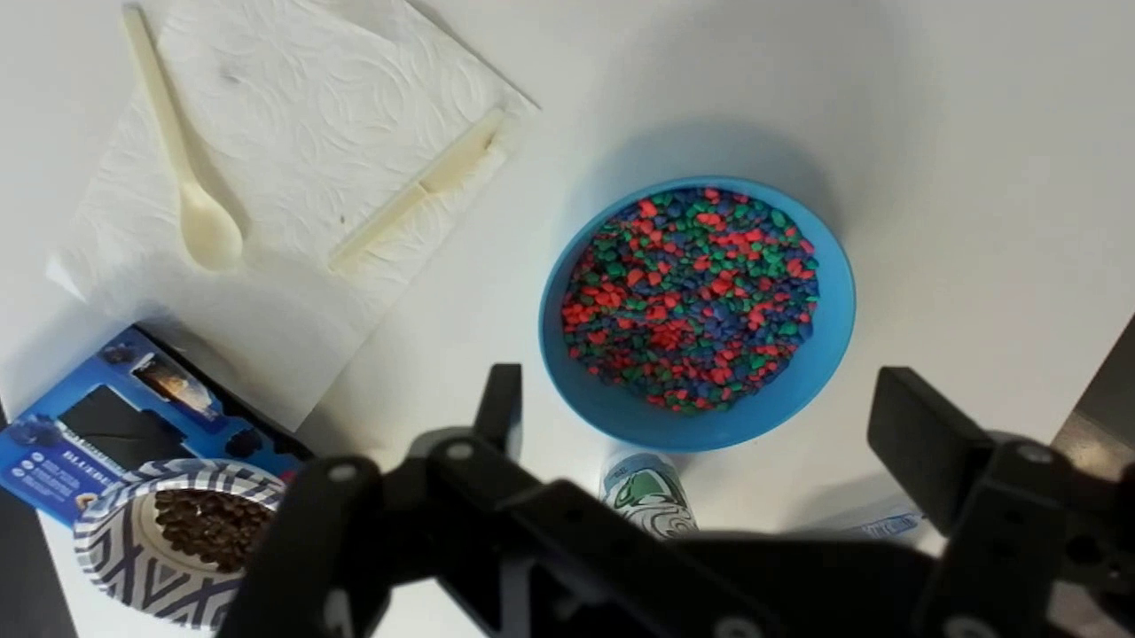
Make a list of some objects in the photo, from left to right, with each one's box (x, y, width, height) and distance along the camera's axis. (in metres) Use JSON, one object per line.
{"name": "blue box", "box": [0, 327, 312, 198], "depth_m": 0.409}
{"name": "white paper towel", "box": [49, 0, 487, 429], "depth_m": 0.363}
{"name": "patterned paper bowl", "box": [74, 459, 212, 170], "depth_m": 0.425}
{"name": "cream plastic spoon", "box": [123, 5, 120, 266], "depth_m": 0.392}
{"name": "cream plastic knife", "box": [329, 108, 176, 162], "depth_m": 0.379}
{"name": "blue bowl", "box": [540, 176, 316, 277], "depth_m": 0.408}
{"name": "colorful pebble", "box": [562, 188, 256, 227], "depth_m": 0.387}
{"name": "green and white can", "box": [600, 450, 97, 90], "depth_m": 0.441}

